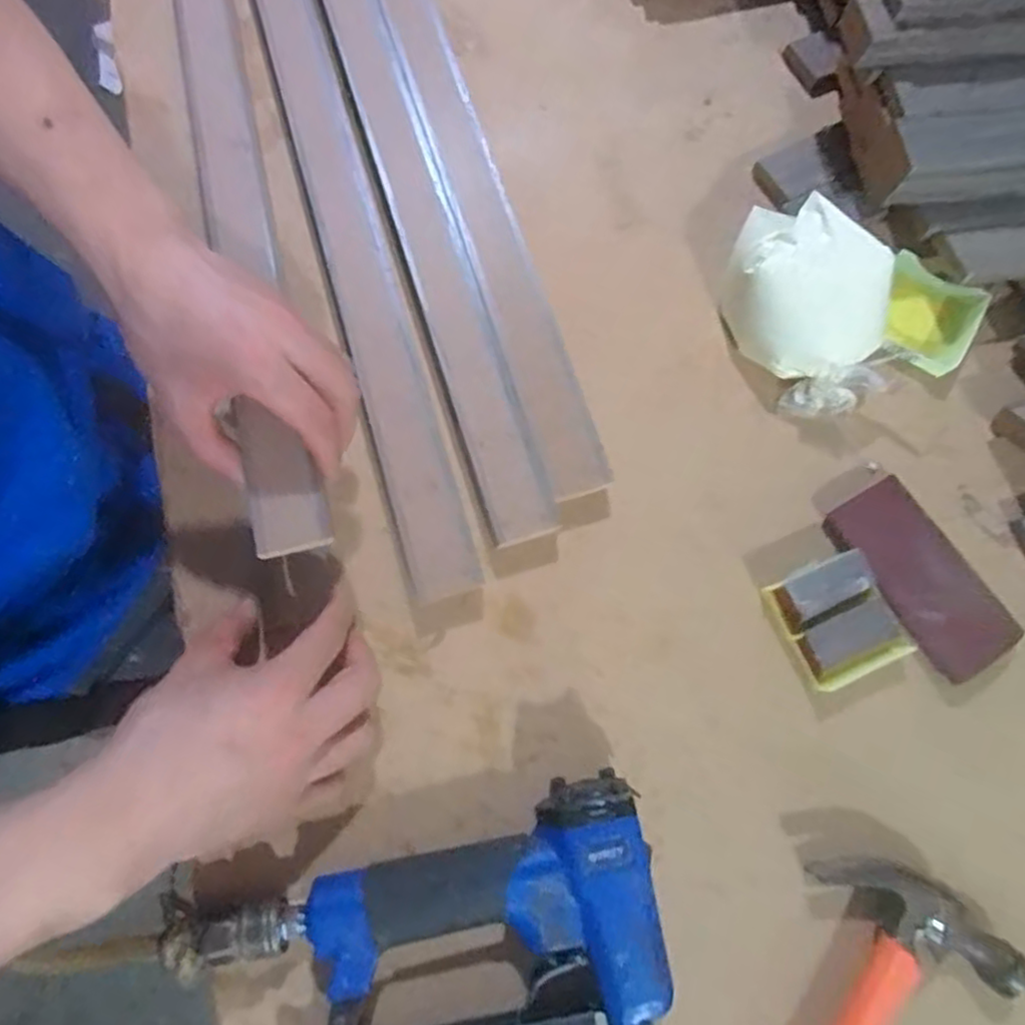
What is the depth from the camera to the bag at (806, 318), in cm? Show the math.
Edges: (814, 191), (814, 418)
Physical size parallel to the image plane ~ 14.9 cm
Size in pixels = 418 - 191 = 227 px
Focal length ~ 670 px
Depth = focal length * physical size / size in pixels = 670 * 14.9 / 227 = 44.0 cm
